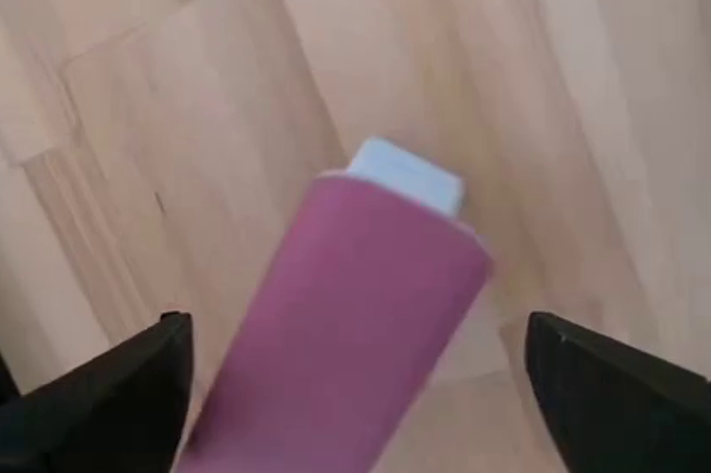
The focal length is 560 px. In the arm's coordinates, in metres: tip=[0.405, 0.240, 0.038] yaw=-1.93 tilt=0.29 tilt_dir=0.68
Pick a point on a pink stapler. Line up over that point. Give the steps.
Pink stapler: pixel (329, 361)
Going straight down, the gripper lands at: (366, 342)
Gap right in the picture ≈ 0.001 m
Gap up in the picture ≈ 0.010 m (measured in the arm's xy plane; from this camera angle, the point appears below the landing spot)
Picture right, in the arm's axes = (cos(yaw), sin(yaw)) = (cos(-1.93), sin(-1.93)) = (-0.352, -0.936)
Picture up, in the arm's axes = (-sin(yaw), cos(yaw)) = (0.936, -0.352)
Move = gap right × picture right + gap up × picture up = 0.001 × (-0.352, -0.936) + 0.010 × (0.936, -0.352) = (0.009, -0.004) m
Goal = tip + move = (0.405, 0.240) + (0.009, -0.004) = (0.414, 0.236) m
Distance to move = √(0.009² + (-0.004)²) = 0.010 m
Lined up before moving (within 0.02 m)? 0.010 < 0.02, so yes
